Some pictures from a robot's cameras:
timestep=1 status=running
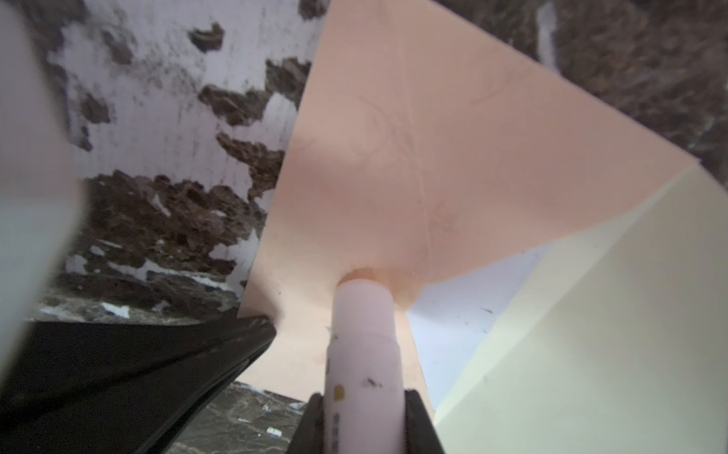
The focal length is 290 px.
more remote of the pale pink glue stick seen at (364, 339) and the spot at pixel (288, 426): the spot at pixel (288, 426)
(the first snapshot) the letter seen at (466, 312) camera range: 118 millimetres
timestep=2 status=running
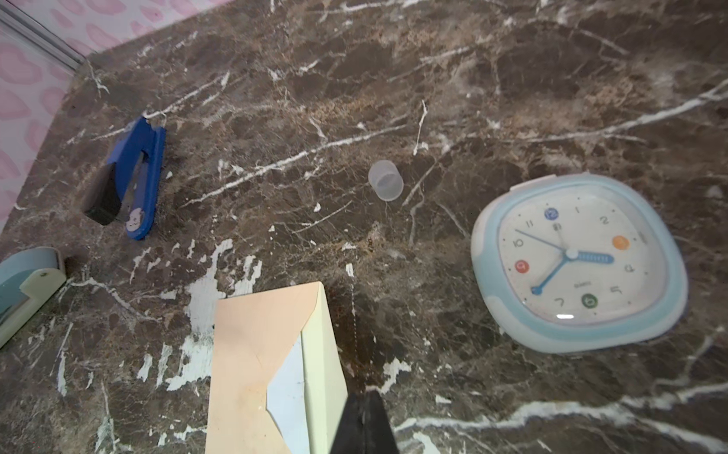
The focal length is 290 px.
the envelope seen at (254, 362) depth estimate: 254 millimetres
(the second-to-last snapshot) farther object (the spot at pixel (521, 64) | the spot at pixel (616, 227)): the spot at pixel (616, 227)
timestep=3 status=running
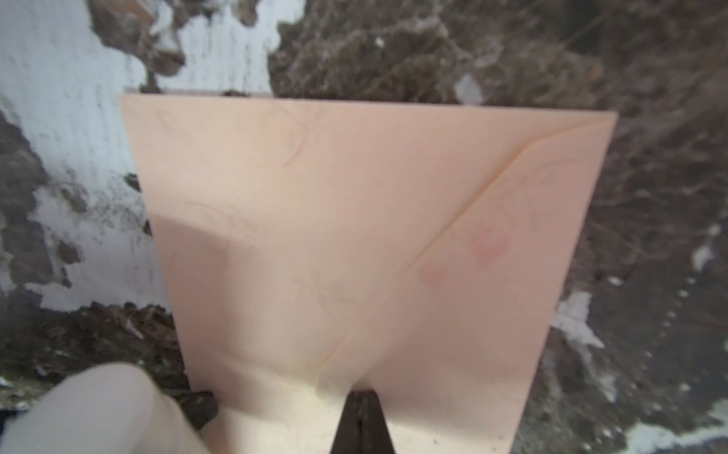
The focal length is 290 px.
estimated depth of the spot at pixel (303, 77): 65 millimetres
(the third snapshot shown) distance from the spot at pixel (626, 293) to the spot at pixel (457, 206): 47 millimetres
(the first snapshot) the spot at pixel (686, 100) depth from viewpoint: 80 millimetres
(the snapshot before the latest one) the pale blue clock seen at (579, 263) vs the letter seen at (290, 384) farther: the letter
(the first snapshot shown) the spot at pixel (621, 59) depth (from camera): 76 millimetres
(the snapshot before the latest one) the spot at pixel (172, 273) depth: 320 millimetres
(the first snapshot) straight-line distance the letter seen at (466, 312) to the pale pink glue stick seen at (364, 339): 49 millimetres
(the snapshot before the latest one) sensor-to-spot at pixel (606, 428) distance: 172 millimetres
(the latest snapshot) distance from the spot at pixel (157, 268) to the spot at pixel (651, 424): 153 millimetres
